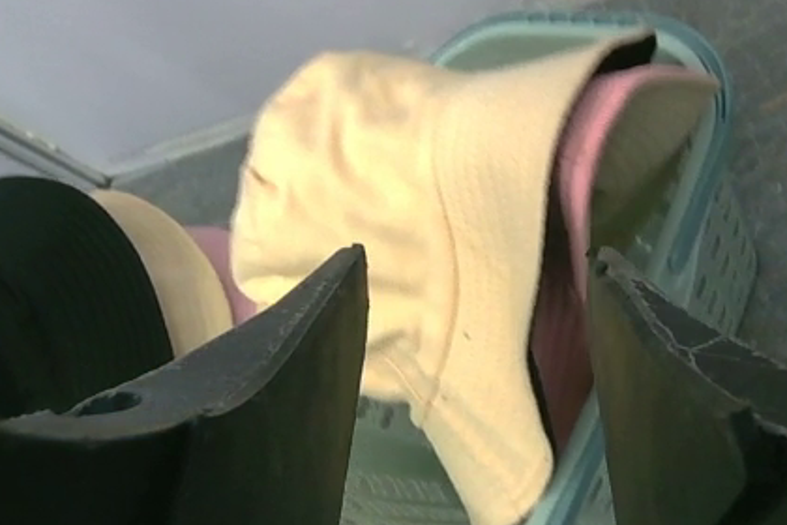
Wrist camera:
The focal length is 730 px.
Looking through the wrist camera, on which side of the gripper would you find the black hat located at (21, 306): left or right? left
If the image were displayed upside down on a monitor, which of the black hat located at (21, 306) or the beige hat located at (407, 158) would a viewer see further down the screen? the beige hat
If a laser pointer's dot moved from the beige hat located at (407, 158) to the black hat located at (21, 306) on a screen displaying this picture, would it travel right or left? left
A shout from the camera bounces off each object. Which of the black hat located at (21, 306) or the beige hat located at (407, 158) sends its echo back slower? the black hat
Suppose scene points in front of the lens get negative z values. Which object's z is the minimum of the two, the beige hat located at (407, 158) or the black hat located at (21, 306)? the black hat
